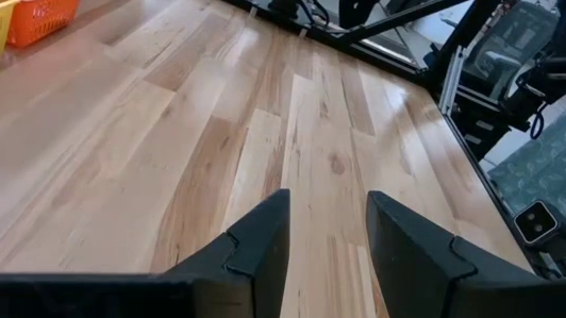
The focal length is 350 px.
| distance camera to point (296, 130) (centimeters) | 42 |
| point (556, 266) distance from lens (centimeters) | 38 |
| depth of point (558, 182) (centimeters) | 214 |
| closer: point (206, 213) or point (131, 14) | point (206, 213) |
